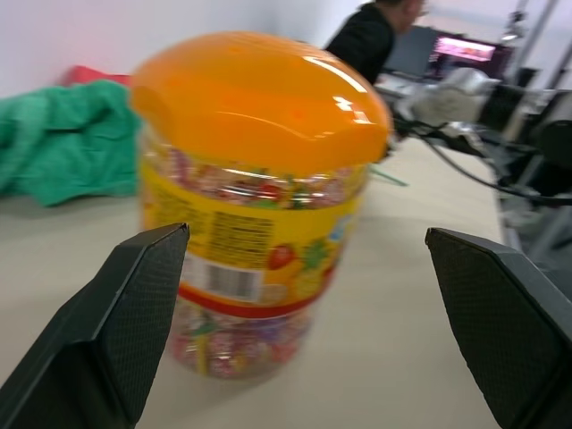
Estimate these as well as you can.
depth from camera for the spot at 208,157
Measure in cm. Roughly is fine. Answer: 15 cm
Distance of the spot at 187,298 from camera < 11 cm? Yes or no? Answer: no
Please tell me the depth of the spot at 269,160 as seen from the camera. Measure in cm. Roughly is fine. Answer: 15 cm
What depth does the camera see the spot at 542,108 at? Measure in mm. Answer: 360 mm
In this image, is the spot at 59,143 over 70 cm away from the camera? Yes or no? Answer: no
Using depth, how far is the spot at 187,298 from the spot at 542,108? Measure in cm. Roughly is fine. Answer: 39 cm
